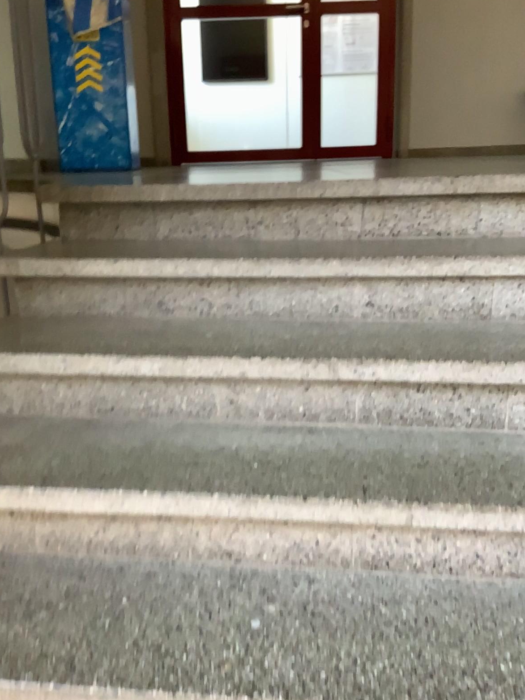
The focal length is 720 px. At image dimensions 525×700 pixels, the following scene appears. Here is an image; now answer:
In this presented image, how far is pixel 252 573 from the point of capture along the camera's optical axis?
1.32 m

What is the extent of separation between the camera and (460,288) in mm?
1752

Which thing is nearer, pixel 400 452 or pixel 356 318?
pixel 400 452

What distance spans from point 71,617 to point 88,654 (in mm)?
102

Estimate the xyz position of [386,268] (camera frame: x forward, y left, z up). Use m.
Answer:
(1.74, -0.30, 0.20)

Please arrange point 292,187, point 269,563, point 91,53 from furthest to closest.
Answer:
point 91,53
point 292,187
point 269,563

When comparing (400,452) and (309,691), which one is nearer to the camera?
(309,691)

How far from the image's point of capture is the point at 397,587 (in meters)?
1.27

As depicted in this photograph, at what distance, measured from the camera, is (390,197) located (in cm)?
199

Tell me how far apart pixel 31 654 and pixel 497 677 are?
714 millimetres

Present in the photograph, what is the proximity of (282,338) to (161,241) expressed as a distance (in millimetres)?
497

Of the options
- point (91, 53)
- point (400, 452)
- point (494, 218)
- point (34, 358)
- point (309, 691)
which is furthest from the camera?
point (91, 53)

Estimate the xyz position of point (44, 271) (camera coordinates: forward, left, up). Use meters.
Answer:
(1.90, 0.58, 0.21)

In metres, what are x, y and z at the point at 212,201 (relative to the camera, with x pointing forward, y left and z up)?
(2.06, 0.14, 0.43)

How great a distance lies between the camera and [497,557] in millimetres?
1288

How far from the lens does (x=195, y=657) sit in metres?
1.12

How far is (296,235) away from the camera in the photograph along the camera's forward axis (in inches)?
73.9

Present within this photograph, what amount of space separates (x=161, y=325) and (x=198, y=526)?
0.60 meters

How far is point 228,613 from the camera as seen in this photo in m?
1.22

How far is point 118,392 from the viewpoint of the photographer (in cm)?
161

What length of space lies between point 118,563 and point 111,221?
108 cm

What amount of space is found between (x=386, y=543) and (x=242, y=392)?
452 millimetres

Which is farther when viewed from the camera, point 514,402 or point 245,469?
point 514,402
